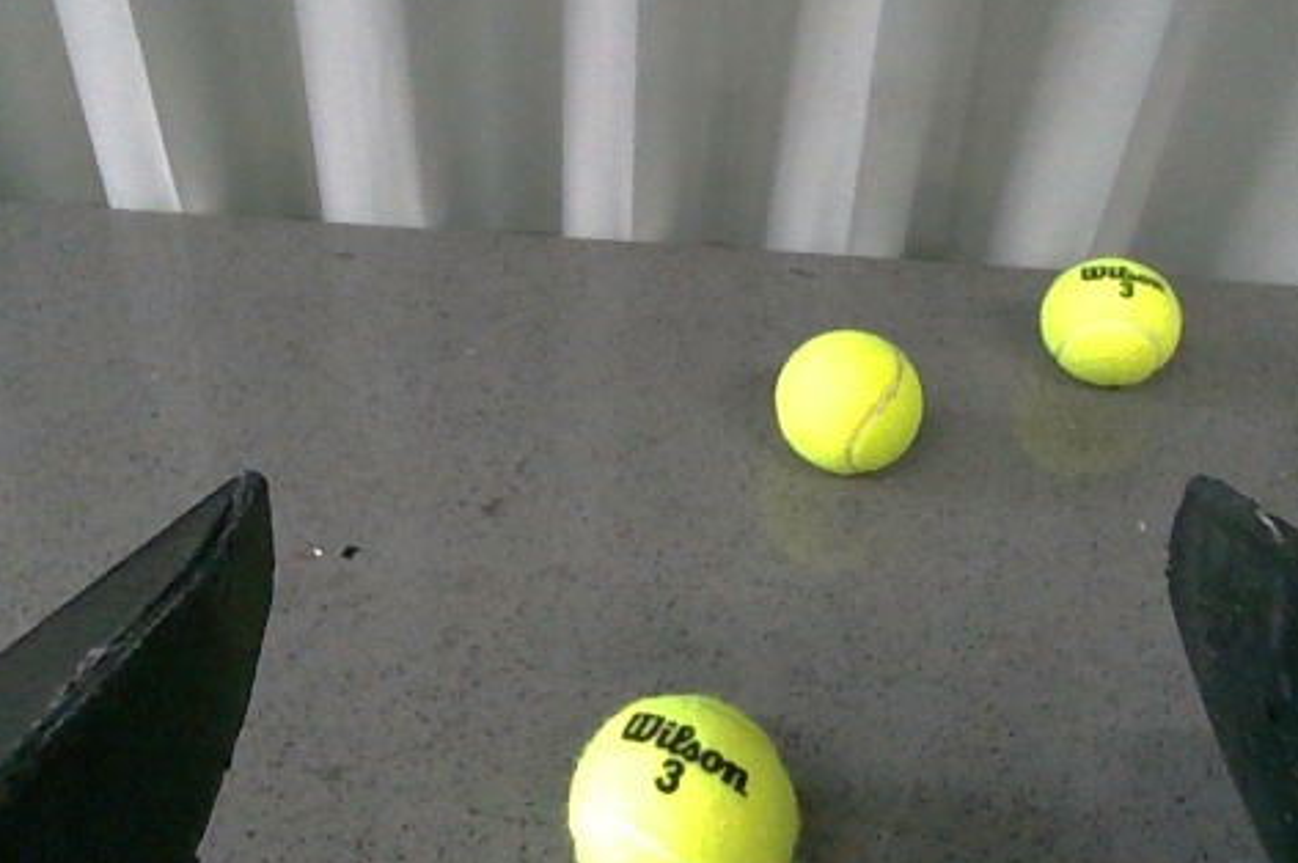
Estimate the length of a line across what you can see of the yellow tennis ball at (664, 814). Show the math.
True size ~ 6.7 cm
Edges: (567, 814), (798, 814)
Size in pixels = 798 - 567 = 231 px
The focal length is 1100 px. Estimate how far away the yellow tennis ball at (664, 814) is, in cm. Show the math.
Distance = focal length * true size / size in pixels = 1100 * 6.7 / 231 = 31.9 cm
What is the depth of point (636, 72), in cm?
62.9
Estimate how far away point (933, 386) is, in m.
0.577
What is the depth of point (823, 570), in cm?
45.9
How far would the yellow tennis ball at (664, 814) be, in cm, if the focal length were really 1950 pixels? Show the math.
Distance = focal length * true size / size in pixels = 1950 * 6.7 / 231 = 56.6 cm
